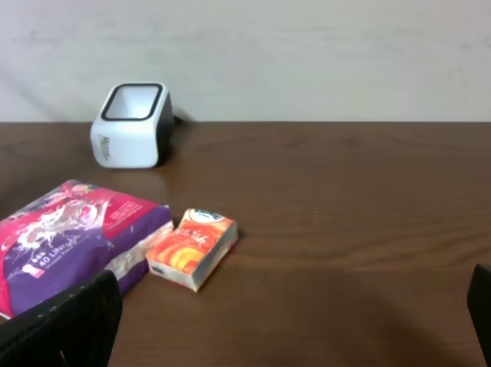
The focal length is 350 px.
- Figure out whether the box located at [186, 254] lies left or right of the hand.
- Left!
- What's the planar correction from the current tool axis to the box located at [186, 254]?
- 8.8cm left, then 11.3cm down
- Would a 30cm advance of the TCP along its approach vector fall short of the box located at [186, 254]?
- no
